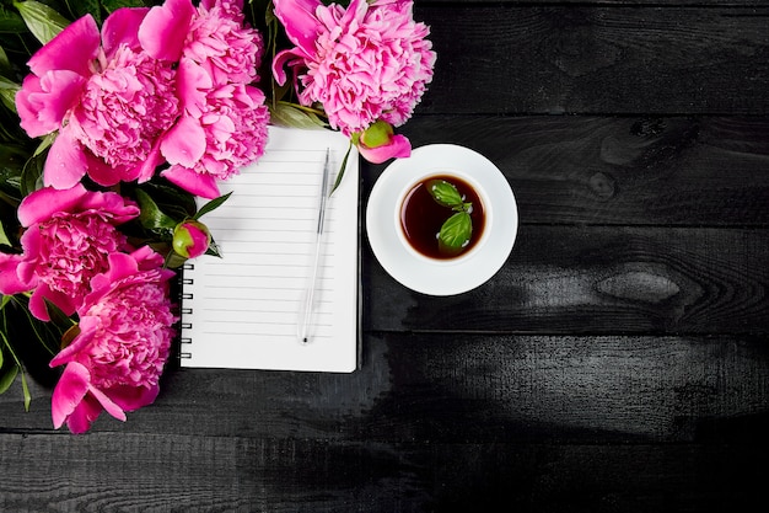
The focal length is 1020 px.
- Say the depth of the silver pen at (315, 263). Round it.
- 86 centimetres.
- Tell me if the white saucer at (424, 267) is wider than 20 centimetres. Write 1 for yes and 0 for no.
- 0
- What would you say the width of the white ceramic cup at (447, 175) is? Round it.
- 8 centimetres.
